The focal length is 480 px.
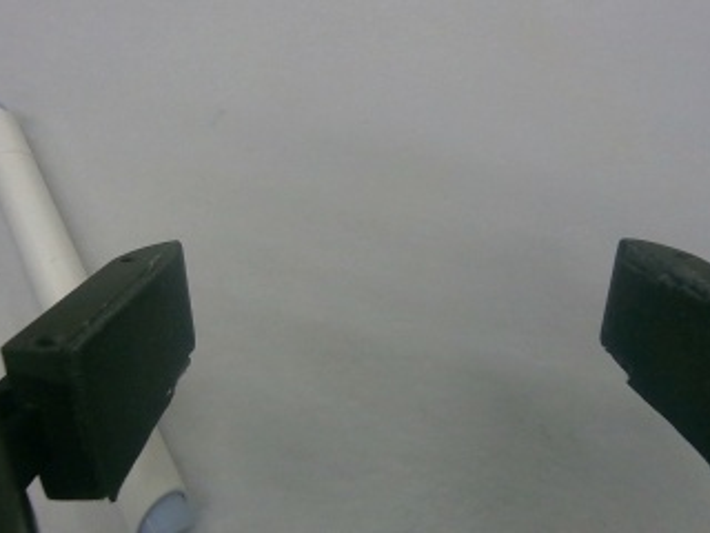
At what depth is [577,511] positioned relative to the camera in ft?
0.348

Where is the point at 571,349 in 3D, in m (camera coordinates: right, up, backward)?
(0.056, -0.022, -0.124)

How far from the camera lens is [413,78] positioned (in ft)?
0.568

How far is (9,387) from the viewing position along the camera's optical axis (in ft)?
0.206

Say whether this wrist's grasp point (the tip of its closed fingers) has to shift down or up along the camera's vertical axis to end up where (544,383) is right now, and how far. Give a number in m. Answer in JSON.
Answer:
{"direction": "down", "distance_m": 0.023}

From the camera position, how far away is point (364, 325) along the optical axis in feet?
0.419

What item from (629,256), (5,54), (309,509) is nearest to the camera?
(629,256)

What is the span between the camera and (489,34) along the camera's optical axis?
184 millimetres

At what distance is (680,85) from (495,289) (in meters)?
0.113

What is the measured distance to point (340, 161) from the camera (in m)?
0.155

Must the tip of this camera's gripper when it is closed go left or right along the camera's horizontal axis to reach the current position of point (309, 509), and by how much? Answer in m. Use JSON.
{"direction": "left", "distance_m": 0.021}

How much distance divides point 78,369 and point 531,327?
0.105m

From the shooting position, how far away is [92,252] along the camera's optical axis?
5.45 inches

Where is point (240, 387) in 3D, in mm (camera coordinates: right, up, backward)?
(-28, -30, -120)

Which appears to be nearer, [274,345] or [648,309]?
[648,309]

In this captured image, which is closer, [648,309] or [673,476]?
[648,309]

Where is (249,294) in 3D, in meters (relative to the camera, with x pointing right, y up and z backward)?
(-0.029, -0.008, -0.132)

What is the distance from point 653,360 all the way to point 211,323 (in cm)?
10.0

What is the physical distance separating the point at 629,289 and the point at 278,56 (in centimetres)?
14.7

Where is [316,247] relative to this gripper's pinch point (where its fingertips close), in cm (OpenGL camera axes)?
(-2.2, 1.2, -2.7)

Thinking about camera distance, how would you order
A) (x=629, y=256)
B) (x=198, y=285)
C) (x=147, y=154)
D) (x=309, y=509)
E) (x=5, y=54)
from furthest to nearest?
(x=5, y=54)
(x=147, y=154)
(x=198, y=285)
(x=309, y=509)
(x=629, y=256)

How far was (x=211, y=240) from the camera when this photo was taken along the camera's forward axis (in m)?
0.140

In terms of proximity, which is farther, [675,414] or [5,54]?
[5,54]

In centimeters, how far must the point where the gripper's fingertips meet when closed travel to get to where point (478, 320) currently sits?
2.8

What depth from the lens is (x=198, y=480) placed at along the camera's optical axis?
10.9cm

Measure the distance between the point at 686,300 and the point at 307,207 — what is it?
101 millimetres

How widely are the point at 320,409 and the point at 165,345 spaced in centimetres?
4.6
